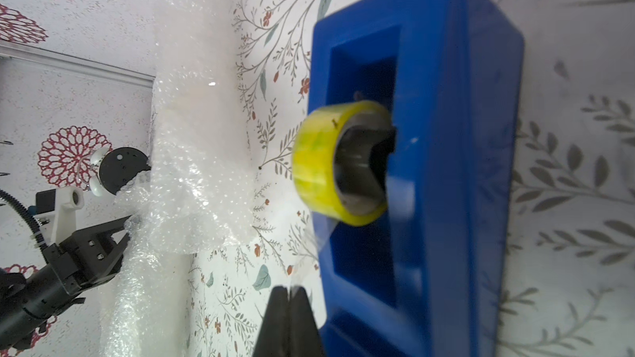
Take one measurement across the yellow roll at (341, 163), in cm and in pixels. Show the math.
Real size: about 3.7 cm
Edge pixels: (335, 219), (348, 103)
Size in pixels = sqrt((348 - 335)^2 + (219 - 103)^2) = 117 px
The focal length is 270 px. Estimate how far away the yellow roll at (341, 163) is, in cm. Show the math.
Depth = focal length * real size / size in pixels = 270 * 3.7 / 117 = 8.5 cm
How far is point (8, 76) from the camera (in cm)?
67.3
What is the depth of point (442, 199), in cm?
7.9
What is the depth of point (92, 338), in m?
0.75
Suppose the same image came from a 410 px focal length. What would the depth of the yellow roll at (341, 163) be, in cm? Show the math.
Depth = focal length * real size / size in pixels = 410 * 3.7 / 117 = 13.0 cm
